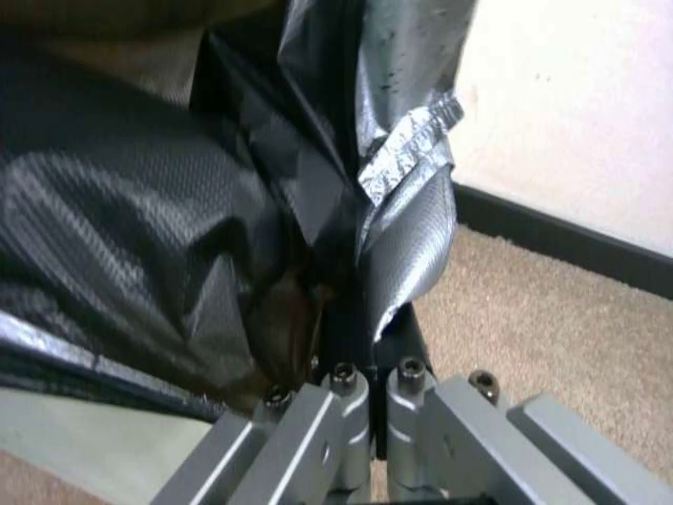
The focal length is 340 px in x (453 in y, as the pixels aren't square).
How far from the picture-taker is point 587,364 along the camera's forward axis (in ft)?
1.461

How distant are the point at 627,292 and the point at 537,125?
0.281 meters

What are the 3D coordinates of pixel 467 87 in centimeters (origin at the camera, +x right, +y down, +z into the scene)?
(16.2, -15.5, 41.3)

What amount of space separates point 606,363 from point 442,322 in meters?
0.237

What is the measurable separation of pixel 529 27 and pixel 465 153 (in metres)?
0.135

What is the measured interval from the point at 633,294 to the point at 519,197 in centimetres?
22.9

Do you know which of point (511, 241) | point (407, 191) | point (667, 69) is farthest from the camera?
point (511, 241)

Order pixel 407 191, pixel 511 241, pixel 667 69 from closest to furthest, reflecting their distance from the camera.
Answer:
1. pixel 407 191
2. pixel 667 69
3. pixel 511 241

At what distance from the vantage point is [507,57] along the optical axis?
1.265 ft

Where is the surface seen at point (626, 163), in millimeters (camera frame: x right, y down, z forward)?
(381, -91, 437)

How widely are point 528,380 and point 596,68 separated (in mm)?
283

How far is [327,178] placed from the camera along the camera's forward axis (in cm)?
12.7

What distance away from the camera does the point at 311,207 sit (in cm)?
12.8

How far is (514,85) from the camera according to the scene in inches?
15.84

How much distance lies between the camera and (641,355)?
1.545 feet

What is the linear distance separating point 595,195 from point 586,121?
4.09 inches

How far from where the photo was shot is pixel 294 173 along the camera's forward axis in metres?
0.128

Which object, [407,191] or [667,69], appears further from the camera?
[667,69]

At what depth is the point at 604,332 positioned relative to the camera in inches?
18.82

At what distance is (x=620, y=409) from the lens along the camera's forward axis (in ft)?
1.384

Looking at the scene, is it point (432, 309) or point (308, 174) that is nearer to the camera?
point (308, 174)

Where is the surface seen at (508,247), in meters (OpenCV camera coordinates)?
(0.265, -0.008, 0.517)

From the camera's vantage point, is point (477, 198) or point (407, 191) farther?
point (477, 198)
